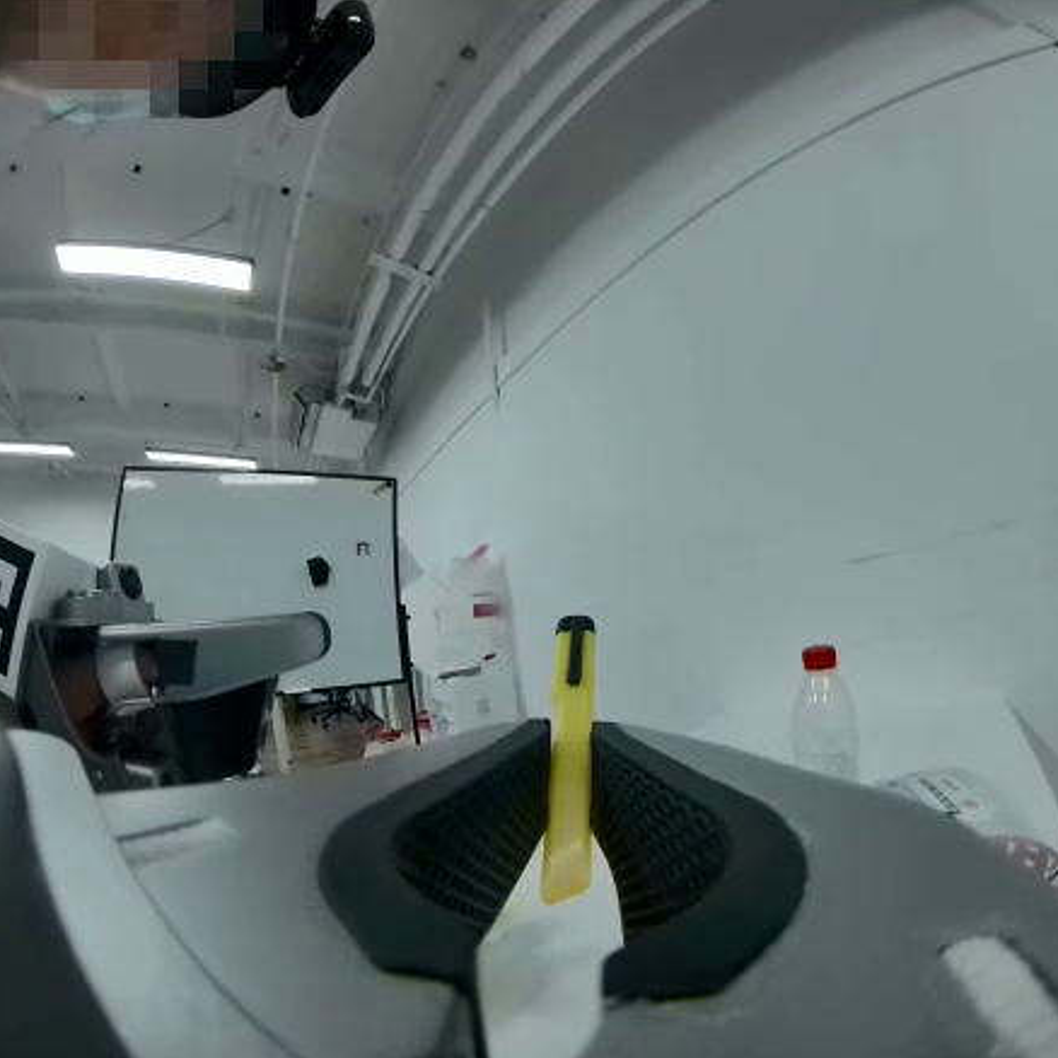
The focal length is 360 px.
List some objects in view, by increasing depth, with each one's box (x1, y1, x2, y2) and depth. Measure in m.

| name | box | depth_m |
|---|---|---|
| clear plastic bottle | [792, 645, 860, 780] | 0.274 |
| white plastic bag | [430, 546, 524, 734] | 1.312 |

